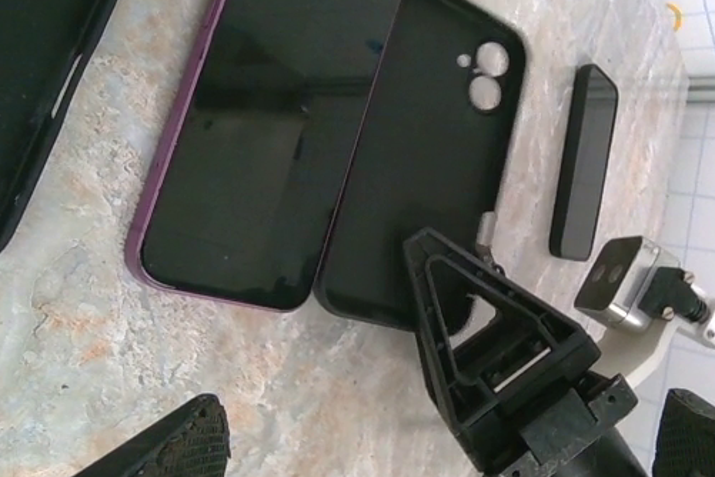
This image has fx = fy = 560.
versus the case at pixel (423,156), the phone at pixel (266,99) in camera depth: closer
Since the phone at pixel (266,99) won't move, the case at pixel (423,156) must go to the left in the image to meet it.
